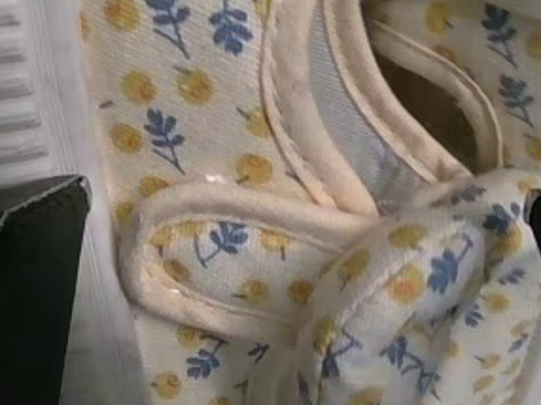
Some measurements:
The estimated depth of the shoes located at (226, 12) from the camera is 10 cm.
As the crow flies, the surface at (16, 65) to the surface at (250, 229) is 4 cm.
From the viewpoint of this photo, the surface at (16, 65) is 10 cm away.
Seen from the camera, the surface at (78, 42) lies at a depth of 10 cm.
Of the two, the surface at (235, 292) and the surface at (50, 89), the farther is the surface at (235, 292).
